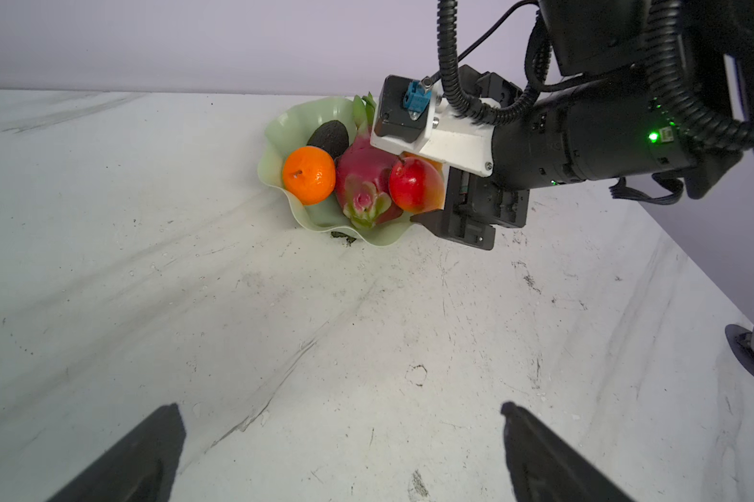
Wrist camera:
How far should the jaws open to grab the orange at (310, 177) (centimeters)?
about 5.8 cm
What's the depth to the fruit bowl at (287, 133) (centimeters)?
about 40.6 cm
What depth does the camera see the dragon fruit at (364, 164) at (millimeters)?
about 350 mm
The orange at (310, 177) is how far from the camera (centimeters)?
about 33.7 cm
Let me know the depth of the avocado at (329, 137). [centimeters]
about 40.1 cm
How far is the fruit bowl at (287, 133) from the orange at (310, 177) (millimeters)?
about 101 mm
